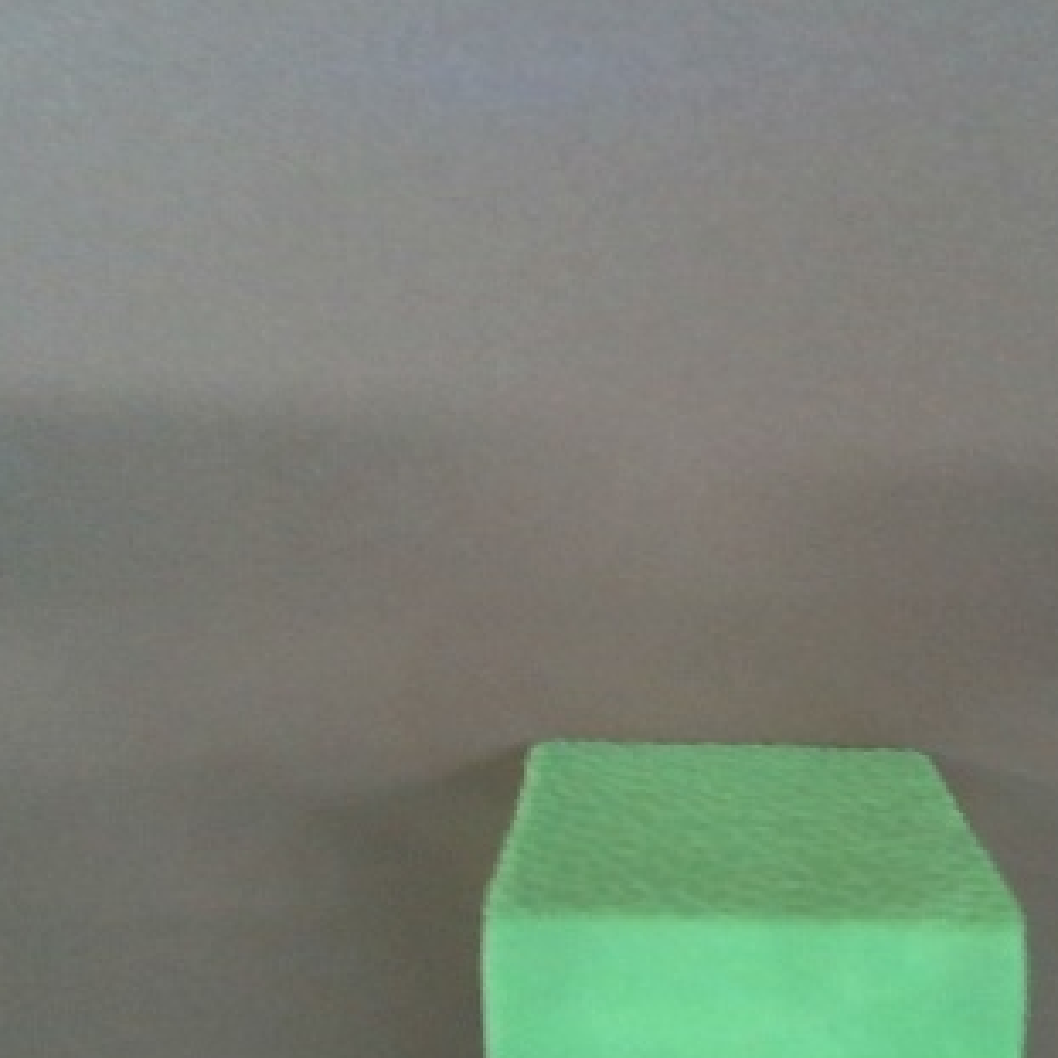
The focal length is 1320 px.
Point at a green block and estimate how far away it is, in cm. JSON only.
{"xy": [760, 978], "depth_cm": 13.9}
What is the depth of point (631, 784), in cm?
17.7
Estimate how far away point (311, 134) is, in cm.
16.4
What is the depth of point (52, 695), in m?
0.192
